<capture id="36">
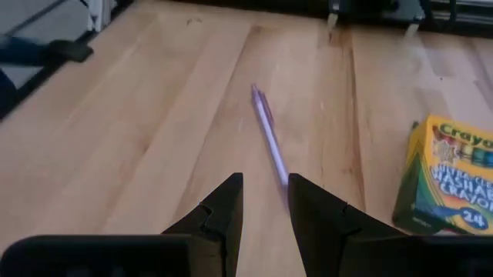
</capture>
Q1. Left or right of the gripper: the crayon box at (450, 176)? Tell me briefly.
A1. Right, I think.

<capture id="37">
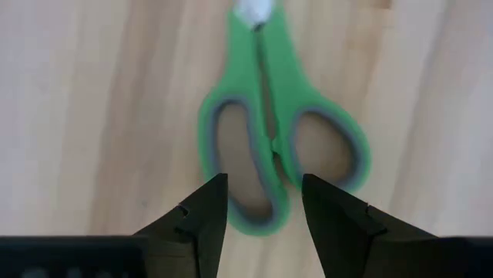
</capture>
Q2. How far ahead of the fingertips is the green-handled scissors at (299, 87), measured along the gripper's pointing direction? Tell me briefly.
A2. 18 mm along the approach axis.

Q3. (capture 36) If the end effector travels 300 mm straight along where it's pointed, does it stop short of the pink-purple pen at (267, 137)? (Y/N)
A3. N.

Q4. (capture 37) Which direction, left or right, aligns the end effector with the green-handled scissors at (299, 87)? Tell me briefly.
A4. The answer is right.

